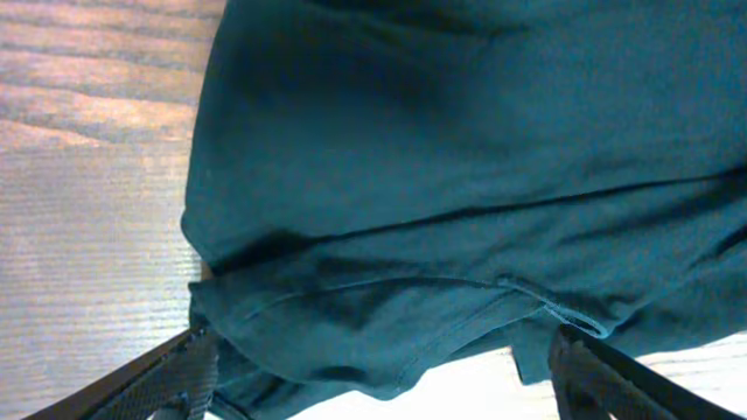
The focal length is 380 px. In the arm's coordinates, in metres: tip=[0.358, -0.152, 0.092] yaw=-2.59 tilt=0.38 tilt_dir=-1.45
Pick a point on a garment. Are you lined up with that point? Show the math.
Garment: pixel (468, 182)
Spot straight below the gripper: (343, 258)
Offset right in the picture ~ 0.065 m
Offset up in the picture ~ 0.036 m
Picture right, in the arm's axes = (cos(yaw), sin(yaw)) = (cos(-2.59), sin(-2.59)) = (-0.852, -0.524)
Picture up, in the arm's axes = (-sin(yaw), cos(yaw)) = (0.524, -0.852)
Move = offset right * picture right + offset up * picture up = 0.065 * (-0.852, -0.524) + 0.036 * (0.524, -0.852) = (-0.037, -0.065) m
Goal = tip + move = (0.358, -0.152) + (-0.037, -0.065) = (0.321, -0.217) m
Length of the move = sqrt((-0.037)**2 + (-0.065)**2) = 0.075 m
Lined up (within 0.02 m)? 0.075 >= 0.02, so no
